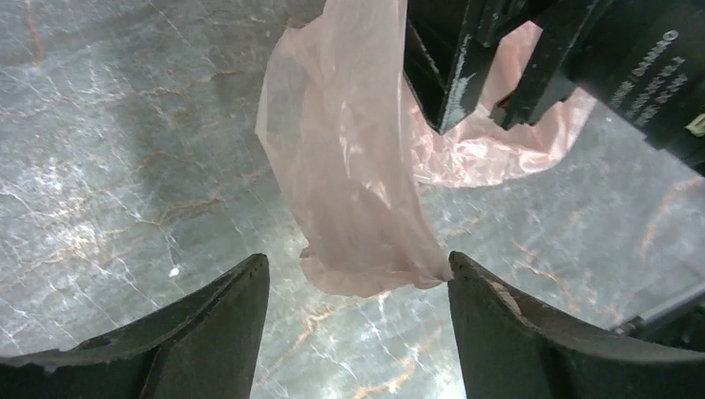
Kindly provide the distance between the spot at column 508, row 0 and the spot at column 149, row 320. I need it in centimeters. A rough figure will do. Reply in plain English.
Taking depth into account, the spot at column 508, row 0 and the spot at column 149, row 320 are 12 centimeters apart.
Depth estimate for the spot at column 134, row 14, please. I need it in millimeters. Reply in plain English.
The range from the camera to the spot at column 134, row 14 is 185 millimeters.
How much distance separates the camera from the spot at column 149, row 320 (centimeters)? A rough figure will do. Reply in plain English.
Relative to the camera, the spot at column 149, row 320 sits at a depth of 9 centimeters.
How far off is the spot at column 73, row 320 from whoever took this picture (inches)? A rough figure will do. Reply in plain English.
From the lens, the spot at column 73, row 320 is about 7 inches away.
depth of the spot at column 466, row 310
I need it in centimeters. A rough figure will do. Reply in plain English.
The depth of the spot at column 466, row 310 is 12 centimeters.
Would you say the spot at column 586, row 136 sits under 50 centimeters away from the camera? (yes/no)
yes
